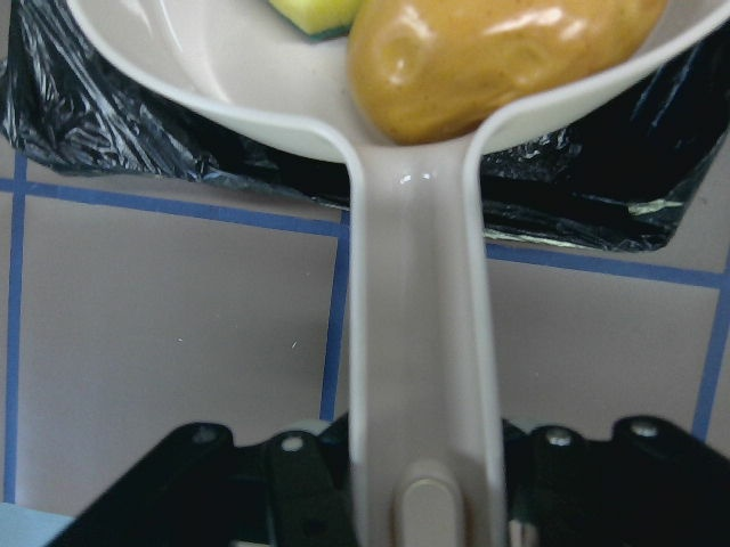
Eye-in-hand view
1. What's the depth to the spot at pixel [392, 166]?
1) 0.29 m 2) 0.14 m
2) 0.14 m
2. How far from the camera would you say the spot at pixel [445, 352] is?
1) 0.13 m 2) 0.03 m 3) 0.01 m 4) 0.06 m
1) 0.13 m
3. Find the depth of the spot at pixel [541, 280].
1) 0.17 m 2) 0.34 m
2) 0.34 m
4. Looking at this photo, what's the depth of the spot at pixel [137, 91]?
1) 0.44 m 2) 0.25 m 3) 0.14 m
2) 0.25 m
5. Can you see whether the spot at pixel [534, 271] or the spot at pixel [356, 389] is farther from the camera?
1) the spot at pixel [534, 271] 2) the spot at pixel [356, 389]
1) the spot at pixel [534, 271]
